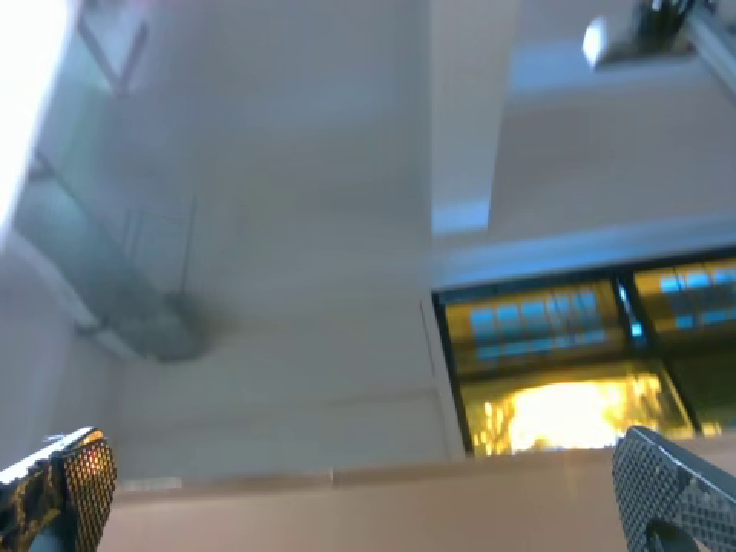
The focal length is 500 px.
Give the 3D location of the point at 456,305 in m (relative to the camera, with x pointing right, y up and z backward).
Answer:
(0.506, -0.171, -2.860)

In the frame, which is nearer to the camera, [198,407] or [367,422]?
[367,422]

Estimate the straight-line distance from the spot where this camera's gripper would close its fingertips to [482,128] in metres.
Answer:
2.031

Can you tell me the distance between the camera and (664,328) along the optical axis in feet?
8.746

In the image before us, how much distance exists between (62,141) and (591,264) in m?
2.840

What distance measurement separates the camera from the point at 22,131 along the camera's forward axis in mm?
1920

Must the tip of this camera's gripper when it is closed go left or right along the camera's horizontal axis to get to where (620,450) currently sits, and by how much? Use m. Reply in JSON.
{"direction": "right", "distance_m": 0.049}

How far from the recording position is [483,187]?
2.271 meters

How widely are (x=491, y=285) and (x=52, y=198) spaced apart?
2.320m

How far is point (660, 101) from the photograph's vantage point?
2736mm

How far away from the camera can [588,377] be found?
259.0cm

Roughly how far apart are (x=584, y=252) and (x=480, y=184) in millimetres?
904

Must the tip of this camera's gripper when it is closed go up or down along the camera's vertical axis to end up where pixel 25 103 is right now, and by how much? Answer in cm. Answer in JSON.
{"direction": "up", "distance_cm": 68.5}

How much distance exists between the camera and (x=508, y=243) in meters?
2.716

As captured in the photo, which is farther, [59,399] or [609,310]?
[609,310]

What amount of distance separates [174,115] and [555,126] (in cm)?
200.4

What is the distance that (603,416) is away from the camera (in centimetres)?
249.4

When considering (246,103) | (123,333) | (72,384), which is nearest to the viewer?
(246,103)

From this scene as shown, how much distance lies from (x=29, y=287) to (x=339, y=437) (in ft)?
6.264

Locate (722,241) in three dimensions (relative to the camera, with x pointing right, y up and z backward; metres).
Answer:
(1.939, 0.189, -2.686)

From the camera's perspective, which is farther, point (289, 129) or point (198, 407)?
point (198, 407)

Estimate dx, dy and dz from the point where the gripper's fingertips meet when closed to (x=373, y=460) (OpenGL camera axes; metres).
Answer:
(0.027, -0.874, -2.346)

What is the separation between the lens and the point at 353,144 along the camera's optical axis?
2.559 metres

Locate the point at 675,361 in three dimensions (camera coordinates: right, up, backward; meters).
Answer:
(1.611, -0.446, -2.582)

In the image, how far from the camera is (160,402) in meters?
2.856

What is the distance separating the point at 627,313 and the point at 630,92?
4.037 feet

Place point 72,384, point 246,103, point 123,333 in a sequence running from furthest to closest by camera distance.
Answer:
point 123,333 > point 72,384 > point 246,103
